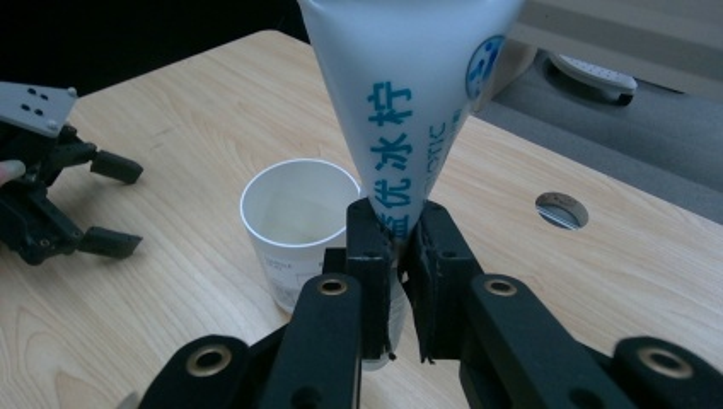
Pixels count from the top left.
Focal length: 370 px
In three-dimensional space, how far apart are the point at (319, 218) and the point at (510, 311)? Report lengths in mm. A rough figure will do. Reply in plain English. Roughly 229 mm.
Please identify which of the point at (130, 121) and the point at (210, 241) is nearest the camera. Reply in plain English. The point at (210, 241).
Can you estimate how far the point at (210, 241) is from the point at (268, 19)? Report lengths in mm. A rough figure will do. Reply in plain English. Close to 1315 mm.
Please report the distance between the lens and the point at (710, 166). Report lengths in mm. A rough figure will do. Reply in plain English. Somewhere near 1402 mm.
At what distance from the camera does the point at (510, 311) appear? Report lengths in mm. A rough figure will do. Reply in plain English. Roughly 64 mm from the viewpoint.
Measure the point at (130, 121) to the point at (278, 285), straight line. Report lengths in mm. A rough figure will do. Reply in plain English. The distance is about 341 mm.
Quick one: the point at (278, 285) or the point at (268, 19), which is farther out from the camera? Reply in plain English. The more distant is the point at (268, 19).
